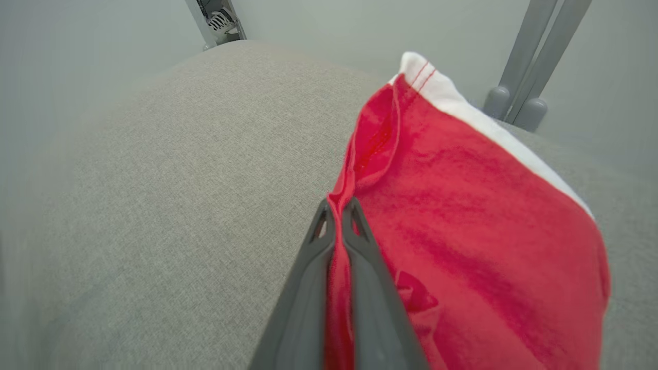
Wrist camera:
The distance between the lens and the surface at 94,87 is 67.3 cm.
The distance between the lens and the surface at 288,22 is 83.0 cm.
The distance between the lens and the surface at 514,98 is 50.0 cm.
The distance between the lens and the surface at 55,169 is 32.1 cm.
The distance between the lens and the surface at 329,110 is 30.9 cm.
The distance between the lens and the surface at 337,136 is 27.6 cm.
